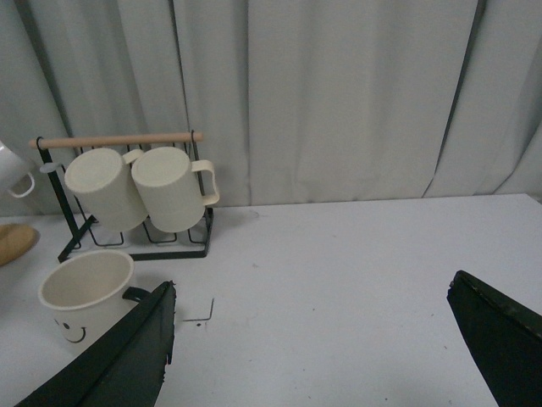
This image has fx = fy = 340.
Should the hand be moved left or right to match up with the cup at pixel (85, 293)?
Left.
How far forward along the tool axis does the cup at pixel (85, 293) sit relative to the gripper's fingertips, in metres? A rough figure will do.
Around 0.21 m.
